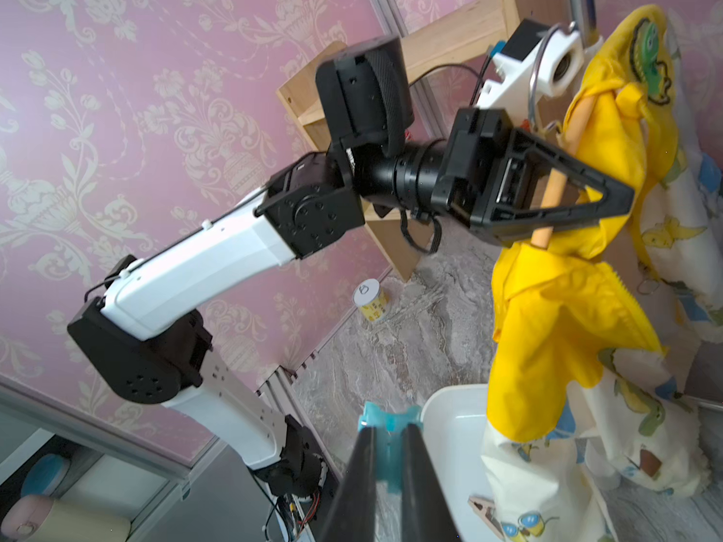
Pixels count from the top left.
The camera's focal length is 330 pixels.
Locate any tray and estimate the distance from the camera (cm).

(x=453, y=415), 51.8 centimeters

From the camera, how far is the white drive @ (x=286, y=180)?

no white drive in view

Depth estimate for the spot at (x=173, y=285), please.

30.7 centimeters

